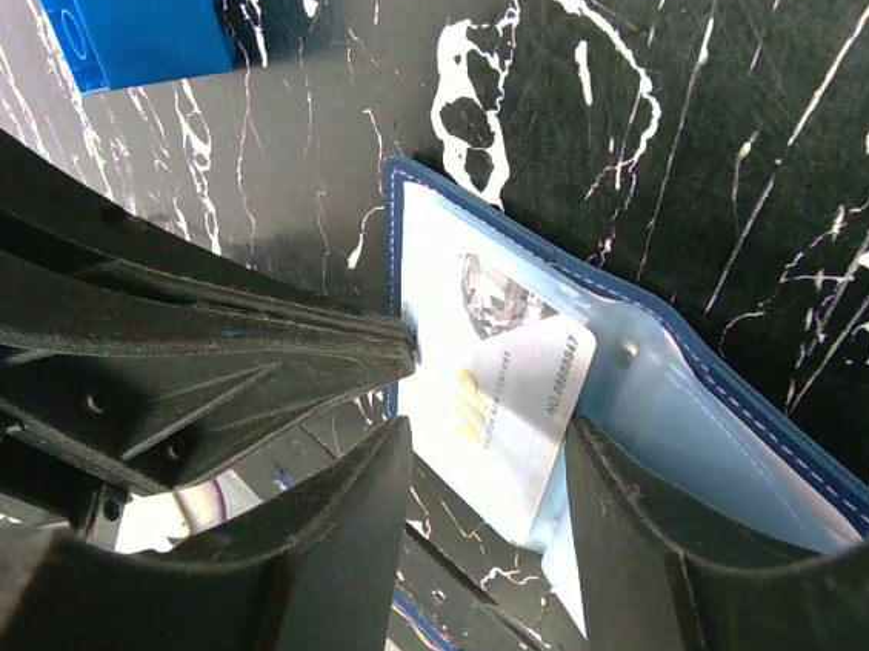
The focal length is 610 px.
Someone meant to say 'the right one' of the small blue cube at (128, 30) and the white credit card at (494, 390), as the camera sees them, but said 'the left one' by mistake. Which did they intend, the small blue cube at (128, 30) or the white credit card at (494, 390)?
the white credit card
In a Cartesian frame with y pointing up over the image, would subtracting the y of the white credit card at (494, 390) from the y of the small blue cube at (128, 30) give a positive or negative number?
positive
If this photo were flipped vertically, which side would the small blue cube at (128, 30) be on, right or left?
left
